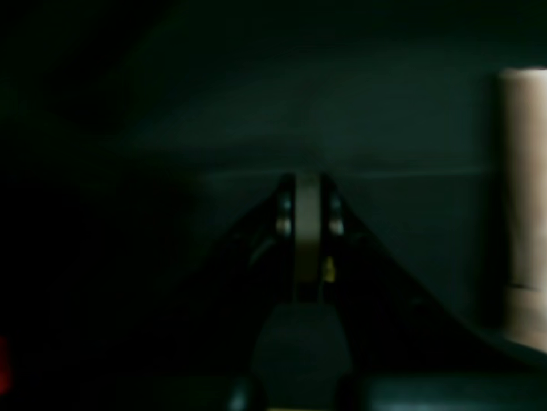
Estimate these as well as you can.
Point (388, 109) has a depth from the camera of 169 mm.
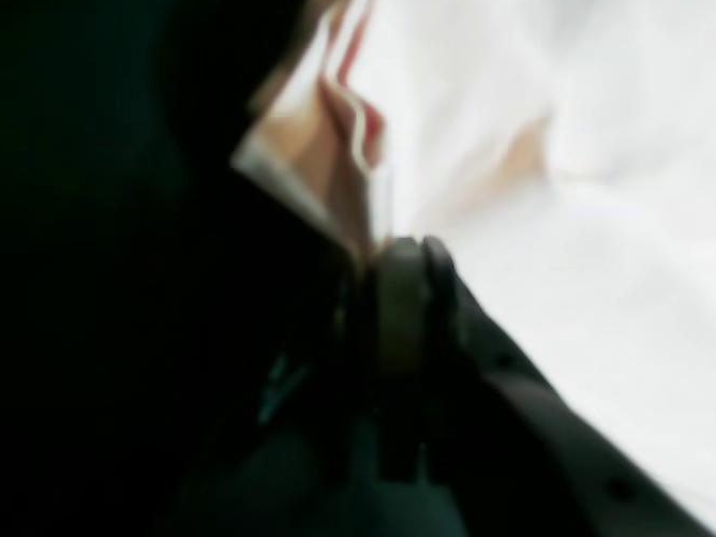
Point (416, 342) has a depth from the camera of 101 mm.
